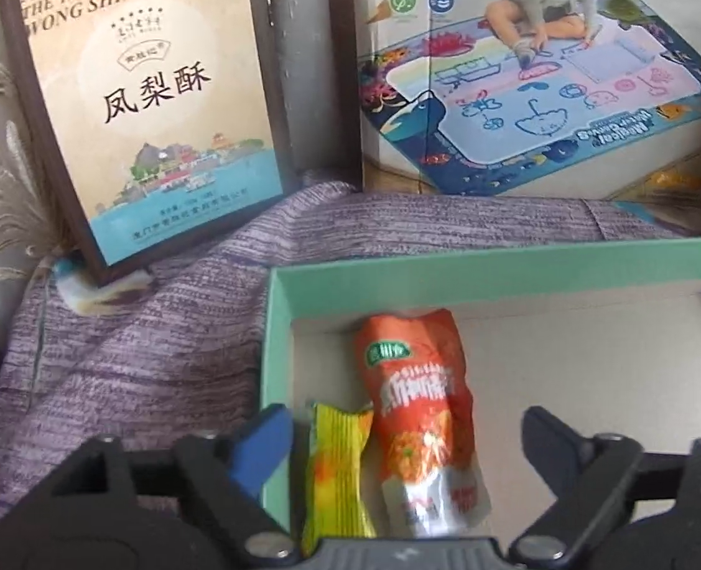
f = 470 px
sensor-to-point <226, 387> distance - 24 cm
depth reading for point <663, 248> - 23 cm
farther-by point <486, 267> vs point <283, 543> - 17 cm
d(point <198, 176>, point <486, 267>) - 20 cm
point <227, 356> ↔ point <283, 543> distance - 21 cm
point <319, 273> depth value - 23 cm
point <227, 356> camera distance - 26 cm
